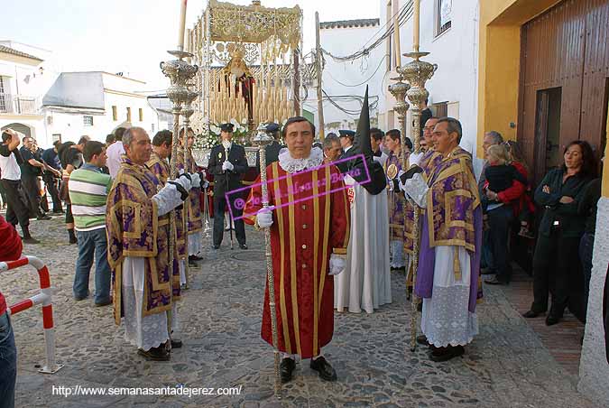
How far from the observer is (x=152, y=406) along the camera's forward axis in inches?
135

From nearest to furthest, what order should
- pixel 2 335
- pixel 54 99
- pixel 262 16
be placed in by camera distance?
1. pixel 2 335
2. pixel 262 16
3. pixel 54 99

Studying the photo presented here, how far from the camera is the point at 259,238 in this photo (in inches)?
358

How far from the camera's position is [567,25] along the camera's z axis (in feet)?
18.1

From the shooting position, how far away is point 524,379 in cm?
372

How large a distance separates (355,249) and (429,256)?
141cm

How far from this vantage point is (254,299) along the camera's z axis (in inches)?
224

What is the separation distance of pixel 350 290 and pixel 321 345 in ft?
5.33

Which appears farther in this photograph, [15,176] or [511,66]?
[15,176]

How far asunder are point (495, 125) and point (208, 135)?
5.69 m

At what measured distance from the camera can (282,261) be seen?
11.9 ft

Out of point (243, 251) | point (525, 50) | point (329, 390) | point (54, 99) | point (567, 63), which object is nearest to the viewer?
point (329, 390)

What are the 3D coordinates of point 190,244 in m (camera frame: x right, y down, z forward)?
(-1.72, 0.61, 7.26)

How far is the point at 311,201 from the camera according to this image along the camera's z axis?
11.8 ft

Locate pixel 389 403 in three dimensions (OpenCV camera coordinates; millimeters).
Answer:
(601, 1416, 3400)

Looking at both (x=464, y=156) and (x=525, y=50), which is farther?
(x=525, y=50)

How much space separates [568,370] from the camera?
12.7 ft

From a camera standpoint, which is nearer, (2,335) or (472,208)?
(2,335)

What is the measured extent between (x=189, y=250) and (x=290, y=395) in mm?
4129

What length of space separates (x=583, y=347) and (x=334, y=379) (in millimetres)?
1821

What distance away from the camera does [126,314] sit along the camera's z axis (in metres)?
4.01

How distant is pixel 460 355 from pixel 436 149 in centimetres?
178

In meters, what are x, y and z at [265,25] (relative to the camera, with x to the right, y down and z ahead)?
(-0.92, -4.22, 11.37)
